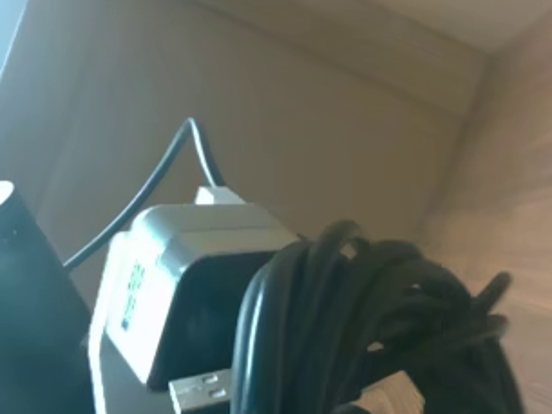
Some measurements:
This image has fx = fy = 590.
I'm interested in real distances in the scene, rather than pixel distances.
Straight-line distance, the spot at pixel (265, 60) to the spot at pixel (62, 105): 34.6 cm.
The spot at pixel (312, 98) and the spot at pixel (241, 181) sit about 17.6 cm from each other.
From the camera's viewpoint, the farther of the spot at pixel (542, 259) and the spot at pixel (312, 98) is the spot at pixel (312, 98).
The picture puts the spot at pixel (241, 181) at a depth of 96.1 cm.
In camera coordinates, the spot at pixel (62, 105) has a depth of 98.2 cm.
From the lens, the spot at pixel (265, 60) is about 97.1 cm away.
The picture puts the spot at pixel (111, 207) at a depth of 96.8 cm.
